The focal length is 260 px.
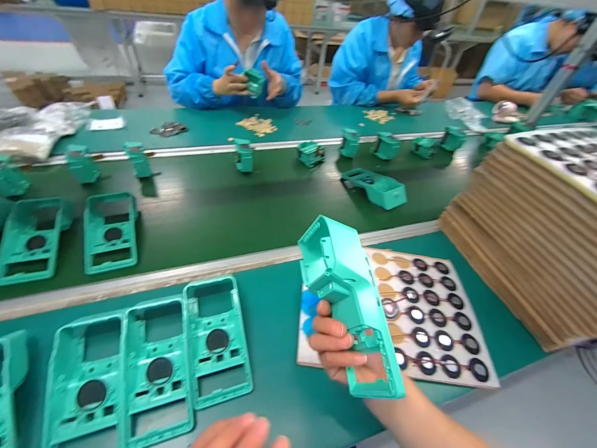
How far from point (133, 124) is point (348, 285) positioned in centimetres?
91.4

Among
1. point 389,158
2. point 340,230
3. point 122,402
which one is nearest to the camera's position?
point 340,230

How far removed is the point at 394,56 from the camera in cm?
116.8

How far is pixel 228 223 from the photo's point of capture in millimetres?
683

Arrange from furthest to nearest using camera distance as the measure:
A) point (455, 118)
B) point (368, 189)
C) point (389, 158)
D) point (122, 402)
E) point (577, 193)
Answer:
point (455, 118) → point (389, 158) → point (368, 189) → point (577, 193) → point (122, 402)

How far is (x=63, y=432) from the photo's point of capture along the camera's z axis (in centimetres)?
31.2

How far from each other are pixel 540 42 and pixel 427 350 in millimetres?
1715

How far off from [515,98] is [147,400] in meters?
1.837

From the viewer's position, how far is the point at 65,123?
29.84 inches

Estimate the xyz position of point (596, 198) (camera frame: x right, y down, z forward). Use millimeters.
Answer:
(428, -37, 371)

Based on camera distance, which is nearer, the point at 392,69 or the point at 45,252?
the point at 45,252

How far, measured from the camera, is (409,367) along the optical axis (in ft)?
1.326

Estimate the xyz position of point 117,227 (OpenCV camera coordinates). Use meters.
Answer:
(-0.373, 0.007, 0.532)

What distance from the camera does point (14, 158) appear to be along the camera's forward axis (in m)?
0.641

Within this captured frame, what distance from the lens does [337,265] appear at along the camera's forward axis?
26.8cm

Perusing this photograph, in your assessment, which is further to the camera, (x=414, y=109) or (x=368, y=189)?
(x=414, y=109)

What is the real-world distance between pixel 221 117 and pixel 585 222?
995 millimetres

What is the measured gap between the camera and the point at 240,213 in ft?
2.311

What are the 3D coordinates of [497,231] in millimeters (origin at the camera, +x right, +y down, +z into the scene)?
(394, 15, 511)

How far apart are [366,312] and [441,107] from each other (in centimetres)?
123.6

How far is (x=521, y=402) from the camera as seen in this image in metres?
1.739

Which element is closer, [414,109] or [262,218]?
[262,218]

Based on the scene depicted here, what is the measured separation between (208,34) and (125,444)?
111.4 cm
